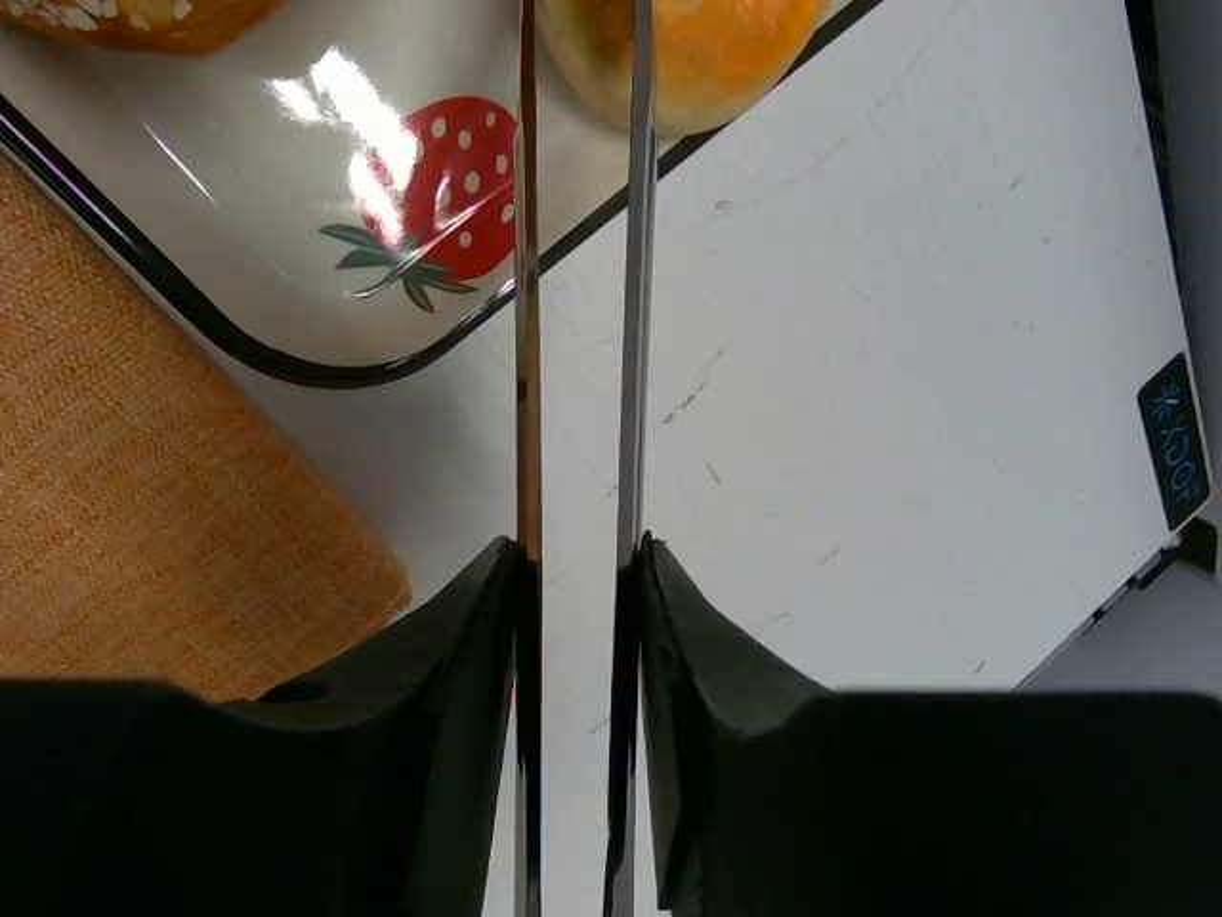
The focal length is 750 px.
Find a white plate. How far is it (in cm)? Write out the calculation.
Pixel: (249, 172)
Endpoints: (58, 192), (510, 192)
Span in the image = 510 - 58 = 452 px
True span ≈ 10.8 cm
Distance = focal length × true span / span in the image = 750 × 10.8 / 452 = 17.9 cm
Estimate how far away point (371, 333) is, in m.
0.212
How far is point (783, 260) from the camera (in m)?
0.262
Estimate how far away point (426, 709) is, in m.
0.071
